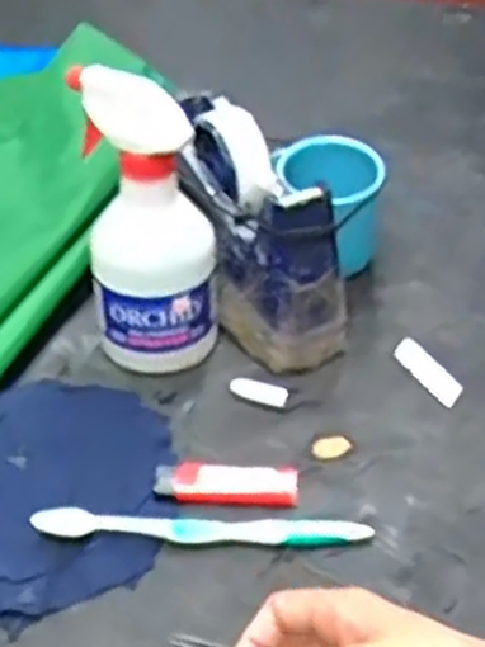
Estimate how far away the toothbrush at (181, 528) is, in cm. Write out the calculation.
Edges: (29, 521), (374, 537)
Physical size across the line of sight ~ 18.6 cm
Size in the image = sqrt((374 - 29)**2 + (537 - 521)**2) = 345 px
Focal length ~ 1010 px
Depth = focal length * physical size / size in the image = 1010 * 18.6 / 345 = 54.5 cm
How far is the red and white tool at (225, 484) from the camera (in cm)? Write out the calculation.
Edges: (155, 481), (298, 489)
Physical size across the line of sight ~ 8.2 cm
Size in the image = sqrt((298 - 155)**2 + (489 - 481)**2) = 143 px
Depth = focal length * physical size / size in the image = 1010 * 8.2 / 143 = 57.9 cm
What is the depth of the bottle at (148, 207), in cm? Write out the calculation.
Edges: (125, 70), (168, 373)
Physical size across the line of sight ~ 19.0 cm
Size in the image = sqrt((168 - 125)**2 + (373 - 70)**2) = 306 px
Depth = focal length * physical size / size in the image = 1010 * 19.0 / 306 = 62.7 cm
